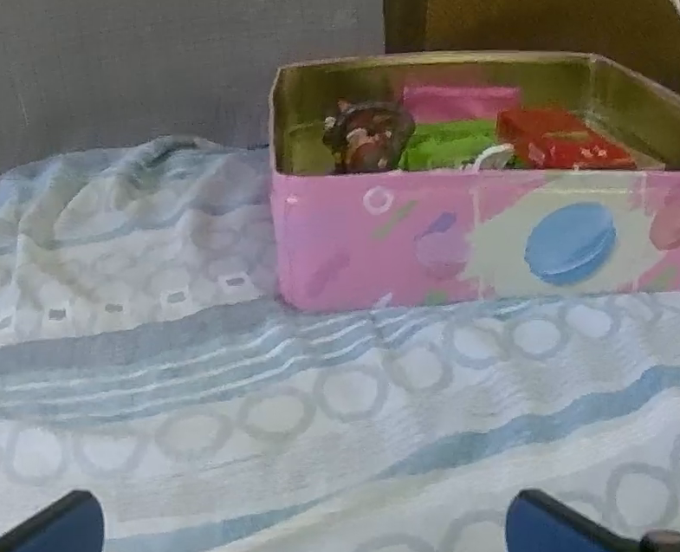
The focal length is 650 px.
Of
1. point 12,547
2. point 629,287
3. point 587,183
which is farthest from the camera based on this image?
point 629,287

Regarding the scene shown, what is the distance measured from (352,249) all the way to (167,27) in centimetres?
34.5

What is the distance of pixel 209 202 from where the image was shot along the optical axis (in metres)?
0.453

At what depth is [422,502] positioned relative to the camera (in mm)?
224

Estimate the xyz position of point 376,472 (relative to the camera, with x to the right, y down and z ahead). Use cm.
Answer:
(1.4, 7.4, 23.6)

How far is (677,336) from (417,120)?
29.5 cm

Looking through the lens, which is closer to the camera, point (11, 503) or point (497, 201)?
point (11, 503)

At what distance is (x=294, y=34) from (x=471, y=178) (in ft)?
1.090

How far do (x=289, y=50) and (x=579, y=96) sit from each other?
282mm

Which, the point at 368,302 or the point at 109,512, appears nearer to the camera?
the point at 109,512

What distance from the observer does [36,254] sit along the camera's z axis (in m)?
0.391

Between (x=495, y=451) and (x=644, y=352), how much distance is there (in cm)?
10.4

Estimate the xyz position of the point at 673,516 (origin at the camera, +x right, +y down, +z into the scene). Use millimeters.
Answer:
(128, 87, 210)

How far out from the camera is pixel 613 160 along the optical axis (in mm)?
385

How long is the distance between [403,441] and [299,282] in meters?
0.109

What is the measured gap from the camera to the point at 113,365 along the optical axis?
297mm

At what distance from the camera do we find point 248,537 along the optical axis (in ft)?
0.686

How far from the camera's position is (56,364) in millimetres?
298

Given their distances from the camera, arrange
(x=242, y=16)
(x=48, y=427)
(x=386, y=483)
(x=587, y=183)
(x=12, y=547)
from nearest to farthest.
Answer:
(x=12, y=547) < (x=386, y=483) < (x=48, y=427) < (x=587, y=183) < (x=242, y=16)

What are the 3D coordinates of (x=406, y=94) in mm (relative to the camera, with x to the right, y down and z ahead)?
(56, -153, 527)

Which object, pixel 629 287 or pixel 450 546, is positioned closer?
pixel 450 546

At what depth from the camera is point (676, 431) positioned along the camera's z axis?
246 millimetres

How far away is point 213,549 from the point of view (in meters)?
0.204
